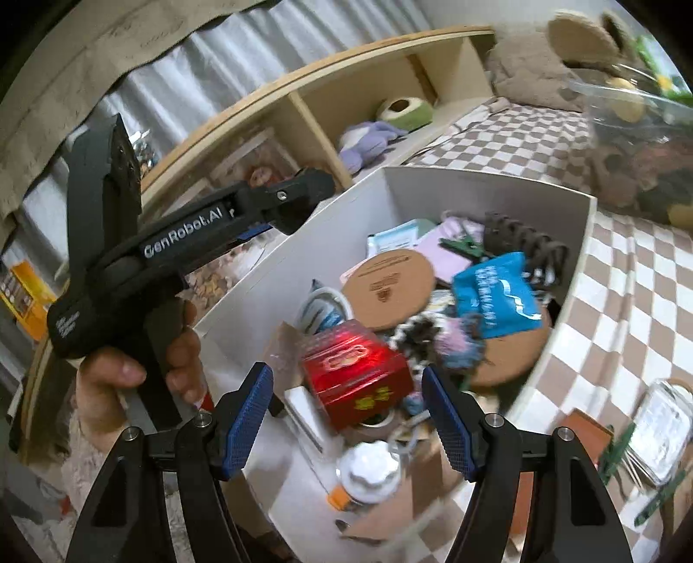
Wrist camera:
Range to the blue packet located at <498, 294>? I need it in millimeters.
179 millimeters
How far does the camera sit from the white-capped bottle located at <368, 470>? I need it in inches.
5.3 inches
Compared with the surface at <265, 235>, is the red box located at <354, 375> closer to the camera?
yes
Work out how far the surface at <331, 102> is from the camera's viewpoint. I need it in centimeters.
63.8 centimeters
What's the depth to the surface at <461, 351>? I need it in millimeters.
152 millimeters
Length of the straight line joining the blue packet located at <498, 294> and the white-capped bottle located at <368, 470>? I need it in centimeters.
15.1 centimeters
